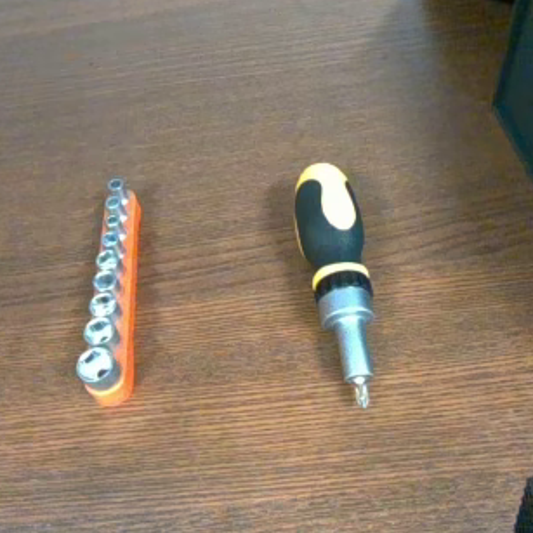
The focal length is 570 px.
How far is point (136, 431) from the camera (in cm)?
23.3
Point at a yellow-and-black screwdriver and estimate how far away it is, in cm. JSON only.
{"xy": [327, 210], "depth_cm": 24.8}
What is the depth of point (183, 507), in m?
0.212
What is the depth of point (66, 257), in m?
0.293
